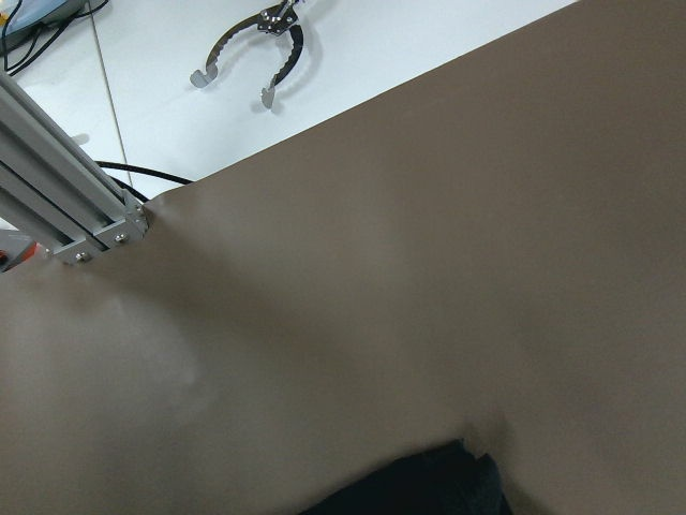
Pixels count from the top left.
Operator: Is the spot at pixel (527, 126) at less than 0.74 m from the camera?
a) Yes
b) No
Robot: a
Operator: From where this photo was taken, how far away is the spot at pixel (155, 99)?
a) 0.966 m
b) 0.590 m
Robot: b
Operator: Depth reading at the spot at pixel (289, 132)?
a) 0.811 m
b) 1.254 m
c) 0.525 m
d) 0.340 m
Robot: c
